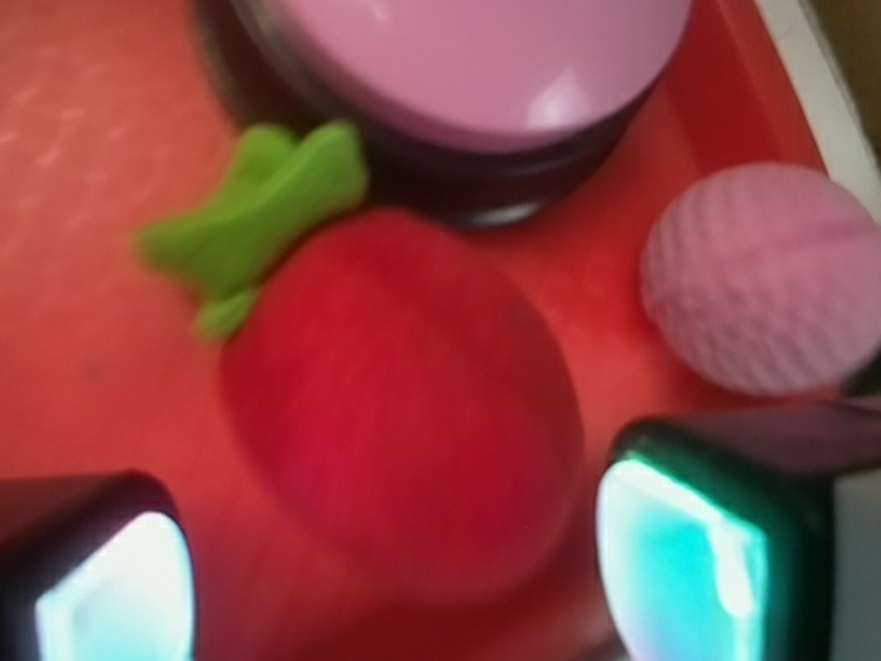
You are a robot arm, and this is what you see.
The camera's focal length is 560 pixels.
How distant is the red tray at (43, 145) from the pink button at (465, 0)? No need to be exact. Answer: roughly 3 inches
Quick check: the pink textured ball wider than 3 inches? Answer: no
